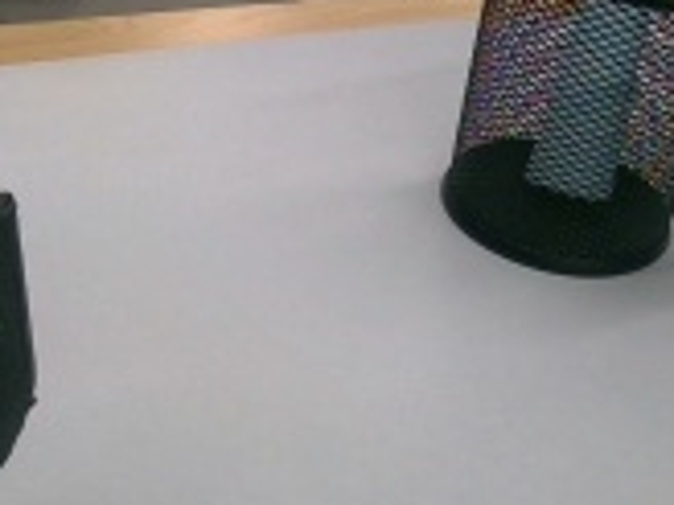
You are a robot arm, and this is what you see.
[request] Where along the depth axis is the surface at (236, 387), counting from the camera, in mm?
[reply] Maybe 237 millimetres.
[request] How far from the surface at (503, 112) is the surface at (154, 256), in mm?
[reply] Approximately 119 millimetres.
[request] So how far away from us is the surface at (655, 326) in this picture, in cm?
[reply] 27.6 centimetres or so.
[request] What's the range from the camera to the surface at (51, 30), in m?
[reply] 0.453 metres or so.
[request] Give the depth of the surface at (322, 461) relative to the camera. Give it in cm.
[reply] I'd estimate 22.0 centimetres.
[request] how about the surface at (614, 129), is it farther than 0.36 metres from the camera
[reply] no
